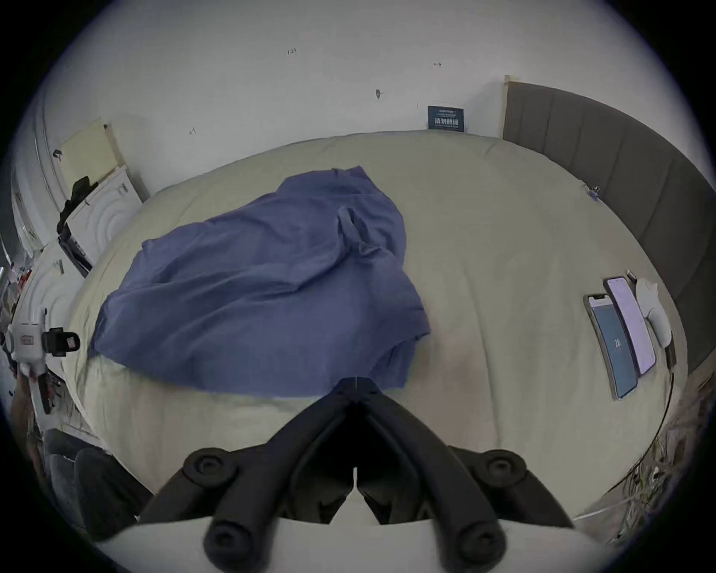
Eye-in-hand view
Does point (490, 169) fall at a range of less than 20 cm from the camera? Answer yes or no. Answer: no
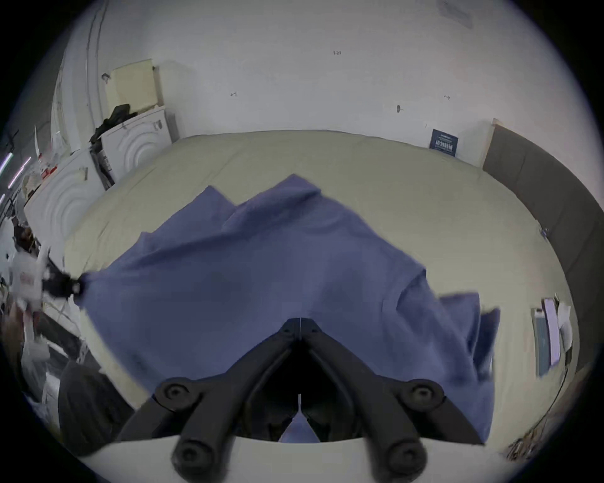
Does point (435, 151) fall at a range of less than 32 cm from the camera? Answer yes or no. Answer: no
